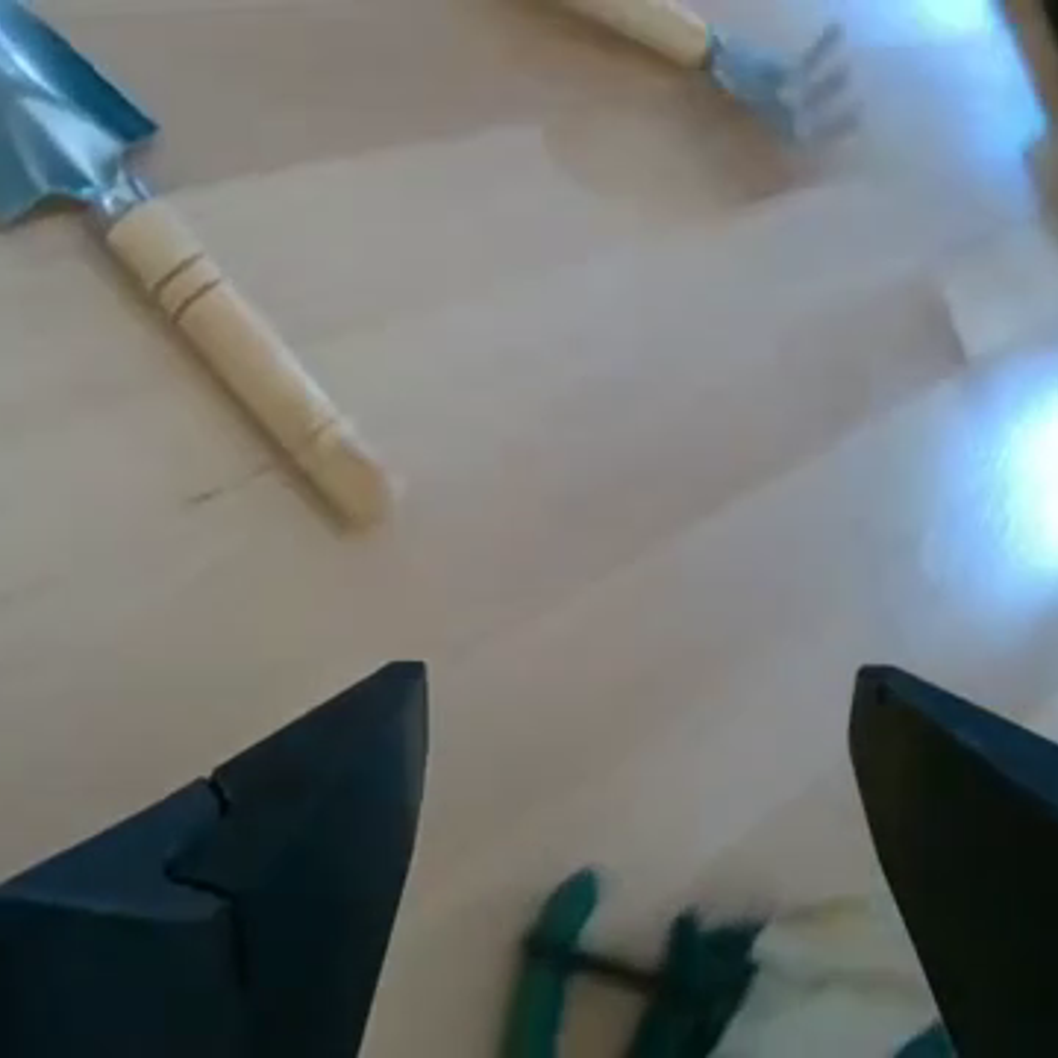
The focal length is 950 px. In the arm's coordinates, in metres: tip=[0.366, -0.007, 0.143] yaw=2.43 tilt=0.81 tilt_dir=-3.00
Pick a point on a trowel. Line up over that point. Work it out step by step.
Trowel: pixel (130, 218)
Where the gripper would land: (242, 735)
Offset right in the image ≈ -0.039 m
Offset up in the image ≈ 0.121 m
Image right, in the arm's axes = (cos(yaw), sin(yaw)) = (cos(2.43), sin(2.43)) = (-0.757, 0.653)
Image up, in the arm's axes = (-sin(yaw), cos(yaw)) = (-0.653, -0.757)
Move = offset right * image right + offset up * image up = -0.039 * (-0.757, 0.653) + 0.121 * (-0.653, -0.757) = (-0.049, -0.117) m
Target = tip + move = (0.366, -0.007) + (-0.049, -0.117) = (0.317, -0.124) m
Length of the move = sqrt((-0.049)^2 + (-0.117)^2) = 0.127 m
Lined up to begin with (within 0.02 m)? 0.127 >= 0.02, so no
